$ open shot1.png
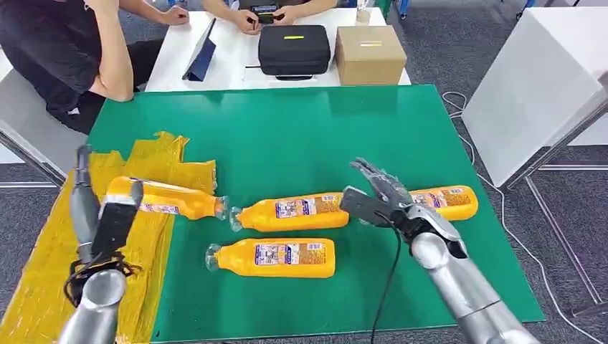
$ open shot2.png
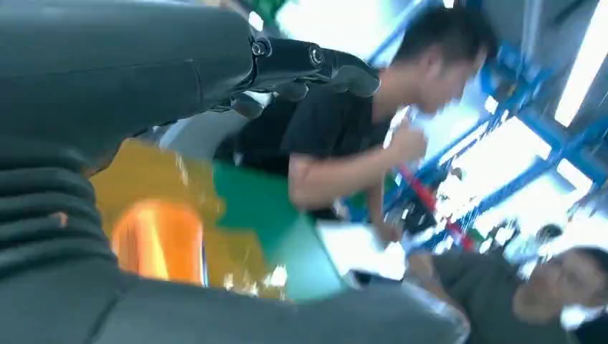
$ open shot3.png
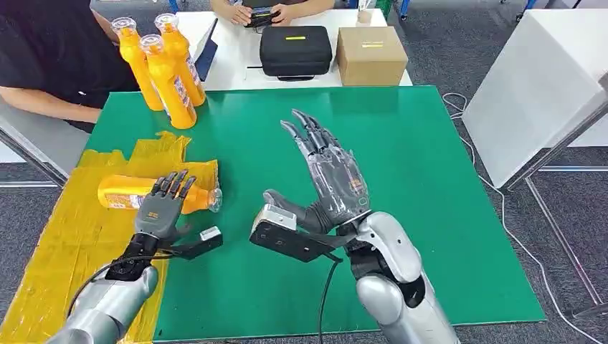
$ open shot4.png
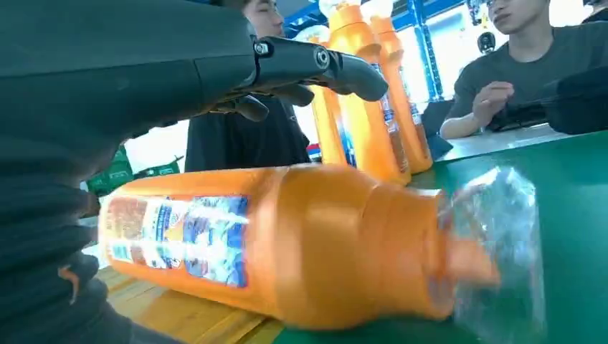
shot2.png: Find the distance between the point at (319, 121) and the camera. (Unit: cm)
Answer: 81.4
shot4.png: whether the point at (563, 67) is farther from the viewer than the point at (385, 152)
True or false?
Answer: true
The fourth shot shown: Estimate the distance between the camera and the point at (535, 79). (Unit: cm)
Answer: 96.1
